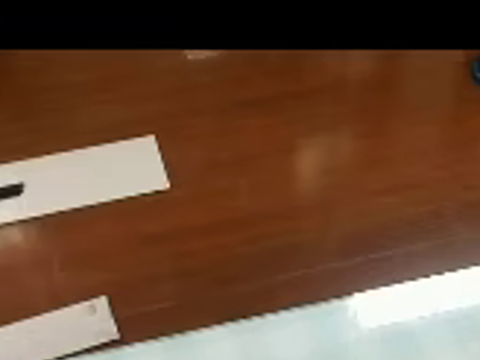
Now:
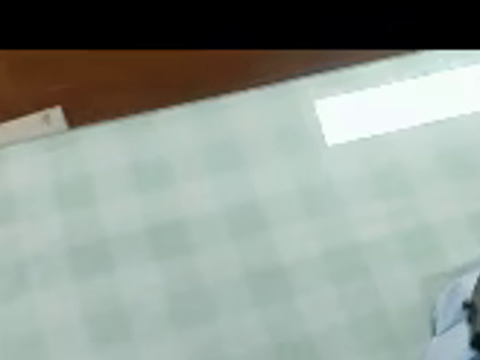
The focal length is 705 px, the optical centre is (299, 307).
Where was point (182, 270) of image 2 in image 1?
out of view
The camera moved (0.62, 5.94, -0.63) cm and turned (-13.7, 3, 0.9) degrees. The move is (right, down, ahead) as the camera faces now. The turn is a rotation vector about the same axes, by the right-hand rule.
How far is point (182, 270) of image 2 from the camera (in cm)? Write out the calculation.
Same point in image 1: out of view, so can't triangulate
Depth ≈ 66.4 cm
